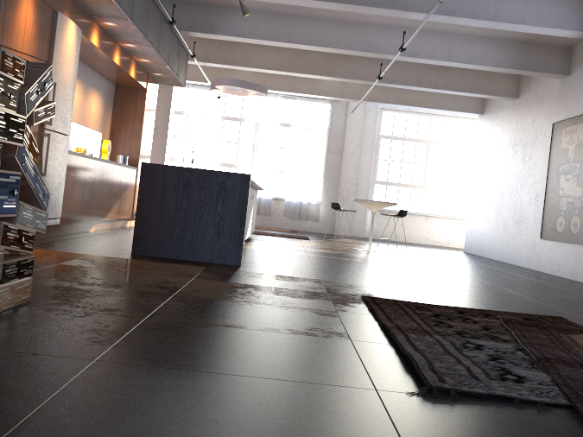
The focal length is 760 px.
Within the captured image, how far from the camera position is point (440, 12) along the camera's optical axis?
33.7ft

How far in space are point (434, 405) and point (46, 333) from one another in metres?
1.72

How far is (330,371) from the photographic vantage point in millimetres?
3260

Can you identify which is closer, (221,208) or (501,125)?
(221,208)

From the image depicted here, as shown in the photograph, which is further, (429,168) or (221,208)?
(429,168)

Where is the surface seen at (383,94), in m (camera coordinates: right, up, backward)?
(2.30, 3.08, -18.93)

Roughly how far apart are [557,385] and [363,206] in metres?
18.4

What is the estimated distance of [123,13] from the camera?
8980 millimetres

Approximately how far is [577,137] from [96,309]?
1030 cm

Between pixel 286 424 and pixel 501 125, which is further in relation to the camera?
pixel 501 125

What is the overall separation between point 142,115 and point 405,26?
190 inches

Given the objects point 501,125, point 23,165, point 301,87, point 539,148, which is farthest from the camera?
point 301,87

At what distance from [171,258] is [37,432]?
5897 millimetres

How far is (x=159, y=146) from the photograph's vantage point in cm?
1878

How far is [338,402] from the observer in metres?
2.75

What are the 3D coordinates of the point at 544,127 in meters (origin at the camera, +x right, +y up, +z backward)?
(4.74, 1.71, -14.24)

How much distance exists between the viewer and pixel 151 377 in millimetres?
2819

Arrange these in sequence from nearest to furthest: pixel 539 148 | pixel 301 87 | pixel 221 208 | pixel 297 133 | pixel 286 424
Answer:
pixel 286 424, pixel 221 208, pixel 539 148, pixel 301 87, pixel 297 133

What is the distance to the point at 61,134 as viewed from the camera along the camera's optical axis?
872cm

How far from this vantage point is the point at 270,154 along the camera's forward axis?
21.6m

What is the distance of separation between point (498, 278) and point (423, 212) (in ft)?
38.1

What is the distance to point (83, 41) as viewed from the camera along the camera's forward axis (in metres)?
9.53

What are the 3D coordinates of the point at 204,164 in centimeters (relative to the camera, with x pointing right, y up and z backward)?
(-246, 153, -2162)
